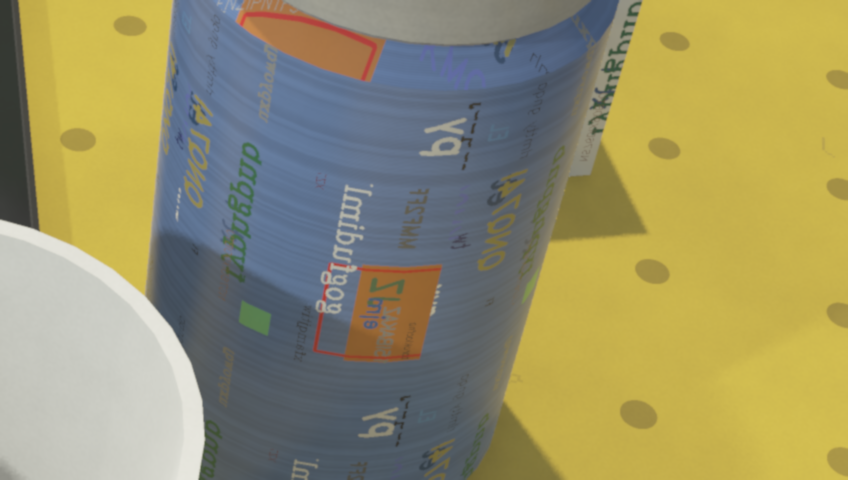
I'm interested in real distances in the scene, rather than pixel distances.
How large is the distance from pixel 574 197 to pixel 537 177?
5.69 inches

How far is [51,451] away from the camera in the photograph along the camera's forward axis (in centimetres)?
33.3

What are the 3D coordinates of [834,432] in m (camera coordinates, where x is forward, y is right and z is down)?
(0.438, 0.093, 0.044)

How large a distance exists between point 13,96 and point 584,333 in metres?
0.148

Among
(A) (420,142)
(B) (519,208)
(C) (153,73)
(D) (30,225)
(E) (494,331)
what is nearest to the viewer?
(A) (420,142)

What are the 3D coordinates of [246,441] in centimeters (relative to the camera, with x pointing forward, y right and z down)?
(37.4, -3.4, 3.9)

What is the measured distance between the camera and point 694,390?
0.440m

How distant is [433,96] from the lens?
1.019ft

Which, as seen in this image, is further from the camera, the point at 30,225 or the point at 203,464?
the point at 30,225

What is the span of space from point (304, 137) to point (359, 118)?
11 mm

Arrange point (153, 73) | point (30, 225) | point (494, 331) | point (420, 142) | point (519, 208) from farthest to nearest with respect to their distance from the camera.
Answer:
point (153, 73), point (30, 225), point (494, 331), point (519, 208), point (420, 142)

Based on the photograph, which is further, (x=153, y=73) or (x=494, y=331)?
(x=153, y=73)

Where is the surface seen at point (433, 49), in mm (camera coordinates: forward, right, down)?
(310, 2, -31)

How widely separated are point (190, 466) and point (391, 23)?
7.6 centimetres

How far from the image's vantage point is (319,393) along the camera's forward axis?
35.9 cm

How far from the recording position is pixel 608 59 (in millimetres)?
461

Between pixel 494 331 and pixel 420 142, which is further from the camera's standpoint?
pixel 494 331

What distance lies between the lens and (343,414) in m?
0.363

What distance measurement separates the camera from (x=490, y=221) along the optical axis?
1.106 feet

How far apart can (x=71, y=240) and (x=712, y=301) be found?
15.2cm

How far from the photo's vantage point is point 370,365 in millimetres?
354

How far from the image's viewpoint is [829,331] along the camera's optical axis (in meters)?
0.462

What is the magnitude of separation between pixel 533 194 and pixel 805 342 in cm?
14.0
